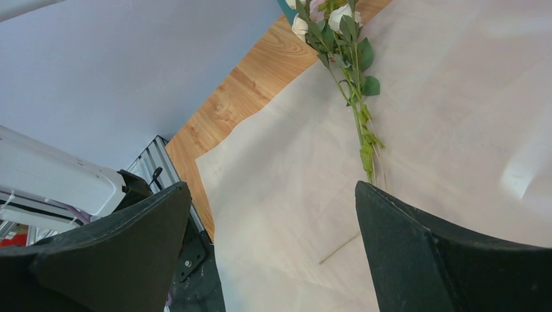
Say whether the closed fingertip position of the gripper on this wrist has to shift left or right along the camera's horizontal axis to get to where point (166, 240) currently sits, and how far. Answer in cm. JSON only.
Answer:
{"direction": "left", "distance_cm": 3.8}

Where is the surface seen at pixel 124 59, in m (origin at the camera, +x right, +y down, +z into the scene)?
(-0.326, -0.209, 0.608)

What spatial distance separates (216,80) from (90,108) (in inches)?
11.87

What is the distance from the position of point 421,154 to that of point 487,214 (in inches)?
3.74

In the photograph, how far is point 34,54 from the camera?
20.79 inches

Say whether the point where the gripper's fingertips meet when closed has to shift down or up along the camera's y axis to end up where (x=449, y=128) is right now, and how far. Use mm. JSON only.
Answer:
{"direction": "up", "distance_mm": 50}

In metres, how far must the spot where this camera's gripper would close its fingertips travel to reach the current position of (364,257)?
0.237

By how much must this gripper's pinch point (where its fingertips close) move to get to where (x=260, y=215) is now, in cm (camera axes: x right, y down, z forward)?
(-1.5, 7.8, 29.1)

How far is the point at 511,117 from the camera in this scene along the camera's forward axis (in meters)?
0.309

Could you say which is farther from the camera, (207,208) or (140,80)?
(140,80)

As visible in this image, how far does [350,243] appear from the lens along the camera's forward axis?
345 mm

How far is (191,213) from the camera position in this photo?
1.737 feet

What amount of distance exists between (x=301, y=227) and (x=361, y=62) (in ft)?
0.894

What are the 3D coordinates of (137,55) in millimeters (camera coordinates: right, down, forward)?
(-303, -220, 617)

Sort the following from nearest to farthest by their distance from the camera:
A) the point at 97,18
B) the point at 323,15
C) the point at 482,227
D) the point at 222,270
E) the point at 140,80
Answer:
the point at 482,227 < the point at 222,270 < the point at 323,15 < the point at 97,18 < the point at 140,80

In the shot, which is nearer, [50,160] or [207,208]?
[50,160]

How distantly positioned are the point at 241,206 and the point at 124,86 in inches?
16.32

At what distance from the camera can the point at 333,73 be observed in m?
0.490

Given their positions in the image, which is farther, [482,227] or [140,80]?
[140,80]

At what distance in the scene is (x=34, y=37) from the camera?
0.516m

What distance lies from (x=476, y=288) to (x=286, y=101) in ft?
1.582

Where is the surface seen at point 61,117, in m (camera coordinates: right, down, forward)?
(-0.462, -0.081, 0.604)

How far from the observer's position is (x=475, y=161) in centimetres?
31.0

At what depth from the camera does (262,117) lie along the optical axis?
54.4 centimetres

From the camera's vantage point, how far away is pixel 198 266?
1.489 feet

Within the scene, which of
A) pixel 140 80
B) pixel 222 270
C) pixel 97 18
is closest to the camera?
pixel 222 270

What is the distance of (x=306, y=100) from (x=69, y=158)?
369 mm
